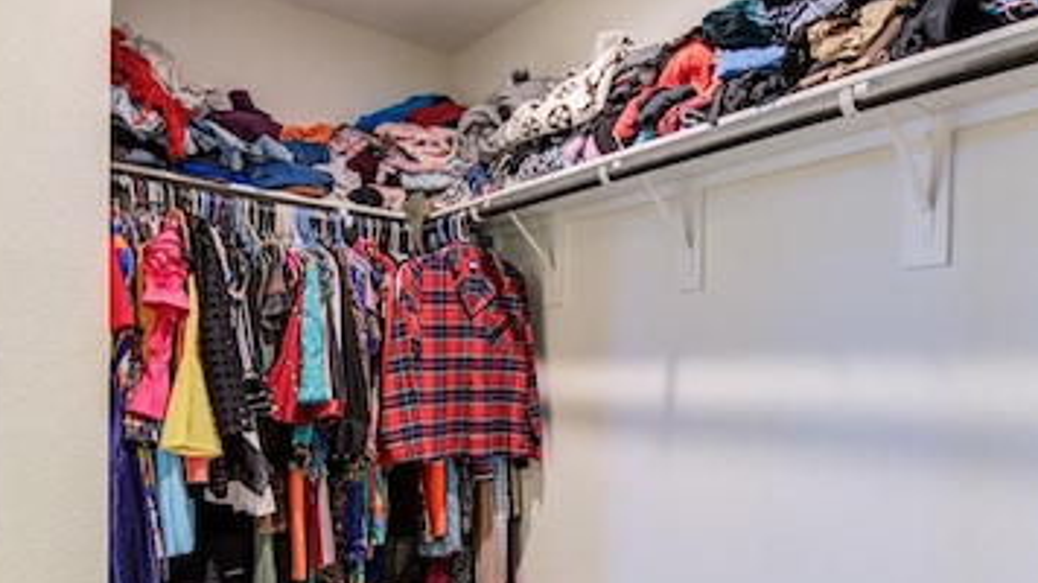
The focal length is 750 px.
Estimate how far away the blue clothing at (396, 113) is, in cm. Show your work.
Endpoints: (356, 129), (444, 95)
Real span ≈ 35.6 cm
Span in the image = sqrt((444 - 356)^2 + (129 - 95)^2) = 94 px
Distance from the camera = focal length * real span / span in the image = 750 * 35.6 / 94 = 284.0 cm
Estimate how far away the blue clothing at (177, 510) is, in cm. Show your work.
Endpoints: (168, 452), (179, 558)
Real span ≈ 28.0 cm
Span in the image = sqrt((179 - 168)^2 + (558 - 452)^2) = 107 px
Distance from the camera = focal length * real span / span in the image = 750 * 28.0 / 107 = 196.3 cm
